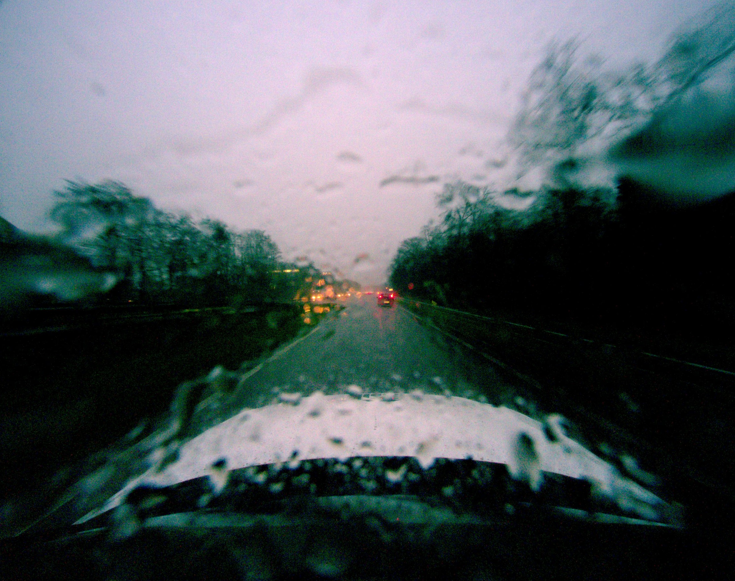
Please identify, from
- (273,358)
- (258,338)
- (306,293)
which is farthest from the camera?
(306,293)

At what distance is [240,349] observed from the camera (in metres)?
7.37

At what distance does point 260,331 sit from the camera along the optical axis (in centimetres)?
1095

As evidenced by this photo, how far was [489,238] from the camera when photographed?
21132 millimetres

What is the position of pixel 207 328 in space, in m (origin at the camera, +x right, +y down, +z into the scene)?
(-6.85, 1.61, 11.45)

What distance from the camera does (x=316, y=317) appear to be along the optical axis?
14.5 metres

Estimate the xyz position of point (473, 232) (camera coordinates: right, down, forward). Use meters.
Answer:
(10.49, -5.77, 28.53)

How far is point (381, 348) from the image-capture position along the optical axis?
7.26 meters

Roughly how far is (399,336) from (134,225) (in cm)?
4667

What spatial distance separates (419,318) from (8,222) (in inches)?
4734

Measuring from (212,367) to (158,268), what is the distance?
51.2 m

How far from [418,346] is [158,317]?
31.8ft

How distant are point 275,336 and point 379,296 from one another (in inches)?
707

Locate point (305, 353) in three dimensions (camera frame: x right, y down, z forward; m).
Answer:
(-1.72, 1.62, 7.03)

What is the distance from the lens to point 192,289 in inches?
477

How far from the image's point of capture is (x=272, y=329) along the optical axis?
11.5 meters

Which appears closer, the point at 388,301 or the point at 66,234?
the point at 388,301

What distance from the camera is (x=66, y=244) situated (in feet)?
140

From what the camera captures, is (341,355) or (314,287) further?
(314,287)

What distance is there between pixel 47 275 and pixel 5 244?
724 centimetres

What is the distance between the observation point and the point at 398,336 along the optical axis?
372 inches

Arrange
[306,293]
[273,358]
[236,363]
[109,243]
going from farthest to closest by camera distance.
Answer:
[109,243] → [306,293] → [273,358] → [236,363]

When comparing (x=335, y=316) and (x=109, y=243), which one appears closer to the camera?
(x=335, y=316)
